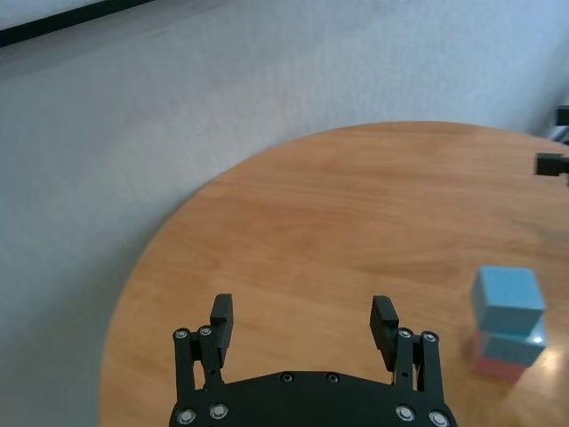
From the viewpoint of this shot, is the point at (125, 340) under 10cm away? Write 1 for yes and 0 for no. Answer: 0
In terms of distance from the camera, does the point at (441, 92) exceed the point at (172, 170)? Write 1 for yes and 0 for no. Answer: 1
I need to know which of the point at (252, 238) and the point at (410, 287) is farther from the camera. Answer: the point at (252, 238)
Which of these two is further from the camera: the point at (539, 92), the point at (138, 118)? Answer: the point at (539, 92)
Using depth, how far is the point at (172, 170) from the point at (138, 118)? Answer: roughly 8.4cm
